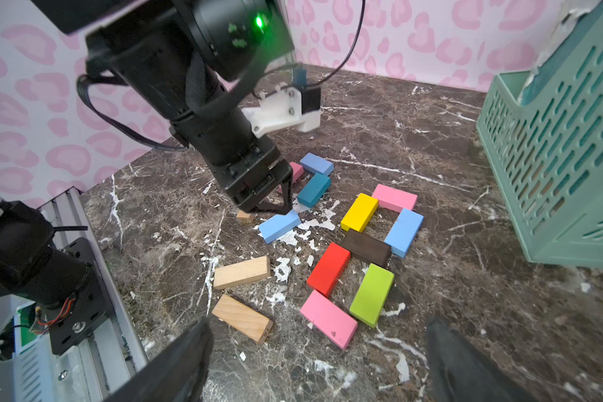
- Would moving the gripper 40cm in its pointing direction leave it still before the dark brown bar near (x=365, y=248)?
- no
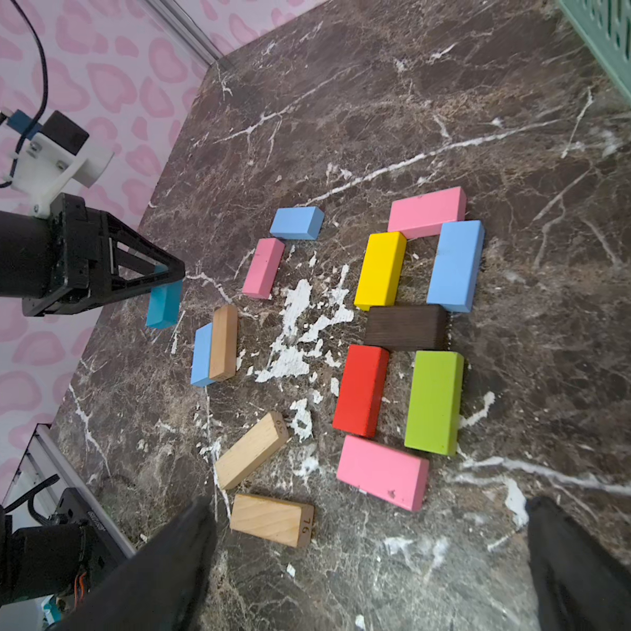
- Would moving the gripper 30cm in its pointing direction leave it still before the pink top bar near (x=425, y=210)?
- no
